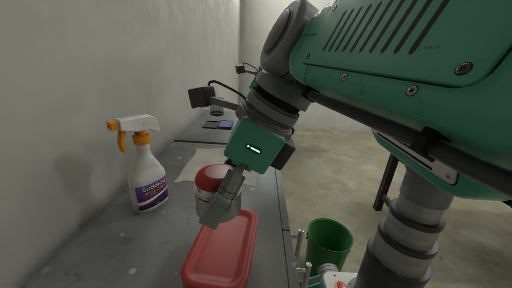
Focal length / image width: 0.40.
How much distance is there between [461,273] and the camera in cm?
129.8

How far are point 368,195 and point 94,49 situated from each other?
2.187 m

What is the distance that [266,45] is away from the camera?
215 millimetres

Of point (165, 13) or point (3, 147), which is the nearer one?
point (3, 147)

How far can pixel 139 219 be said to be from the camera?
1.564 feet

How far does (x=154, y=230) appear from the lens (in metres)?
0.450

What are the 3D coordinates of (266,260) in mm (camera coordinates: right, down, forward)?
(20, 218, 400)

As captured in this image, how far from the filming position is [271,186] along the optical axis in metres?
0.626

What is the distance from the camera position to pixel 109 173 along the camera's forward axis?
0.524 m

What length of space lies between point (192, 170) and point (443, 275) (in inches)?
63.46

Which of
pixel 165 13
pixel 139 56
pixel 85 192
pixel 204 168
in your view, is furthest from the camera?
pixel 165 13

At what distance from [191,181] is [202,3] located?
3.566 ft

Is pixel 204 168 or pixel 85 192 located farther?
pixel 85 192

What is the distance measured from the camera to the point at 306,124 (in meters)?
3.763

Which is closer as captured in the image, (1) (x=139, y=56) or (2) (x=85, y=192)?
(2) (x=85, y=192)

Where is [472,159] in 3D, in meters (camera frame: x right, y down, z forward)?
(0.065, 0.005, 0.064)

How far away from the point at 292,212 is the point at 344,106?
5.642 feet

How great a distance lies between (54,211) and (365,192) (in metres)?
2.198

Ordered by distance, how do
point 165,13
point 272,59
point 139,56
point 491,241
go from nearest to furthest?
point 272,59, point 139,56, point 165,13, point 491,241

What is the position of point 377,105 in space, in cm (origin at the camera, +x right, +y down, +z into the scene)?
(5.1, -1.6, 9.0)

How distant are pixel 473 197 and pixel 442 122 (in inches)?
17.33

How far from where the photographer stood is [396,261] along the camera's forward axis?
1.871ft

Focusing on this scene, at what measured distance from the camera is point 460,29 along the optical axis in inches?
2.65
